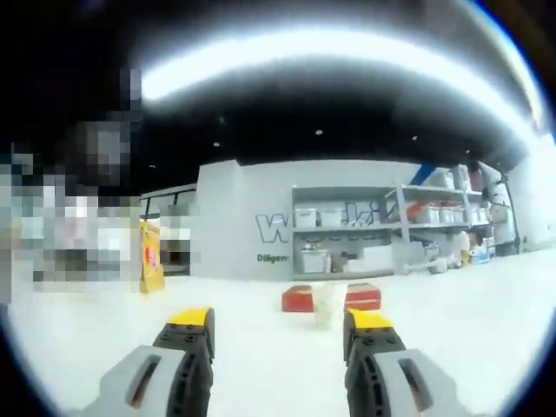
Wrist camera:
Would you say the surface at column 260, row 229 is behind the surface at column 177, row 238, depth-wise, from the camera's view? no
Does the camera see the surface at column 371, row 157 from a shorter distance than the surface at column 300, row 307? no
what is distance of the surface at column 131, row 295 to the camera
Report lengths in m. 0.38 metres
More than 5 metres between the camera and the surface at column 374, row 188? no
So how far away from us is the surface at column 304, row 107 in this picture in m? 2.00 metres
